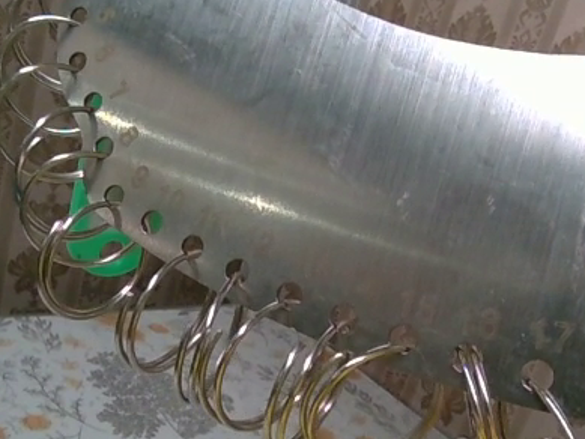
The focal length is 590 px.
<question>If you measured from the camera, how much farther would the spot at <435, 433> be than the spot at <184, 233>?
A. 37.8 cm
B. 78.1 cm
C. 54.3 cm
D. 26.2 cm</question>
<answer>C.</answer>
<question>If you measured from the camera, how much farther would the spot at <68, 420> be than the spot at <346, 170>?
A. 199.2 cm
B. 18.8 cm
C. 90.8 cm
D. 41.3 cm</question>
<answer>D.</answer>
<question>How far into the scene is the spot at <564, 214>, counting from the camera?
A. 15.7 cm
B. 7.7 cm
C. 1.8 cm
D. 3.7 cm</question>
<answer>B.</answer>
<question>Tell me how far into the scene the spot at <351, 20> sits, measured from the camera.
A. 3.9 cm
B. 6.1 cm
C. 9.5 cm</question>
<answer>C.</answer>
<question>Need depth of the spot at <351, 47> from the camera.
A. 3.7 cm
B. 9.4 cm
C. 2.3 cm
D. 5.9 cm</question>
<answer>B.</answer>
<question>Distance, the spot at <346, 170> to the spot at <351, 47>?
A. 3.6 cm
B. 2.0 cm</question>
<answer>B.</answer>
